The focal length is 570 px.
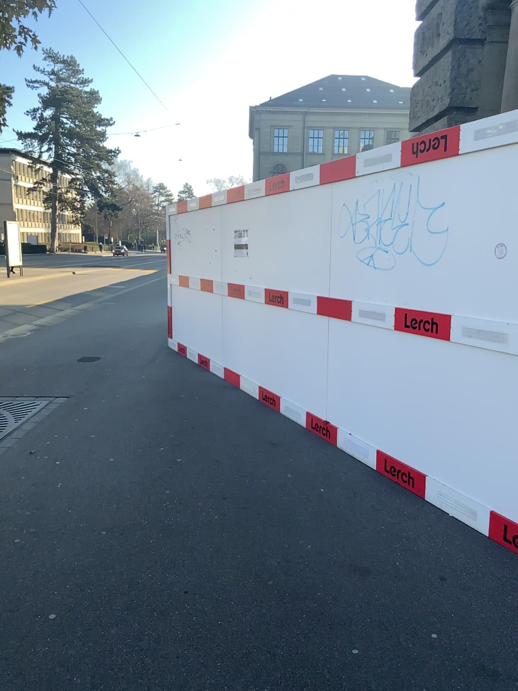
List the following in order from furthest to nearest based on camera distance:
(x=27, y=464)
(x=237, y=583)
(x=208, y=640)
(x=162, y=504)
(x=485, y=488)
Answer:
(x=27, y=464) > (x=162, y=504) > (x=485, y=488) > (x=237, y=583) > (x=208, y=640)

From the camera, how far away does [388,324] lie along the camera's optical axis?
147 inches

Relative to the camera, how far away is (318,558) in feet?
9.23

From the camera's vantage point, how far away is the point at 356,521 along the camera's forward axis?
3219 mm

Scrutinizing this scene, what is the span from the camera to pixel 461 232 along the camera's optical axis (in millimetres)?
3059

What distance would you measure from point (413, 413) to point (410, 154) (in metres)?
1.57

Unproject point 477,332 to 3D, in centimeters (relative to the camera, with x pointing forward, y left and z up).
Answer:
(300, -115, 3)

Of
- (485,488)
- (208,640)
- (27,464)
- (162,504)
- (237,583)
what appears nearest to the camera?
(208,640)

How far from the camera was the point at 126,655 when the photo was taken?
2129 mm

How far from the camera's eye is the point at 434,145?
125 inches

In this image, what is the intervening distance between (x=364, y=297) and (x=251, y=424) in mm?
1536

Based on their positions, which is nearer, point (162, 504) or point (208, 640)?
point (208, 640)

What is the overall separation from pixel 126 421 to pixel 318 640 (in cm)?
300

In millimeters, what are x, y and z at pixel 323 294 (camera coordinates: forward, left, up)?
(4465, -512, 340)

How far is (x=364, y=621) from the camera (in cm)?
232

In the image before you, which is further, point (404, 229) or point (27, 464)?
point (27, 464)

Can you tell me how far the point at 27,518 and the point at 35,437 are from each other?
1.38 m

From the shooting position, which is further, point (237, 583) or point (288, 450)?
point (288, 450)

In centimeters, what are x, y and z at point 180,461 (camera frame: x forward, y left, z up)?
(407, 55, -88)

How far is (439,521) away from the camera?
3.22m

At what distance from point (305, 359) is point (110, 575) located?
101 inches

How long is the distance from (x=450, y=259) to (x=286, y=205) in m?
2.05

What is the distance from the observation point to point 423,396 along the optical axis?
3463 mm
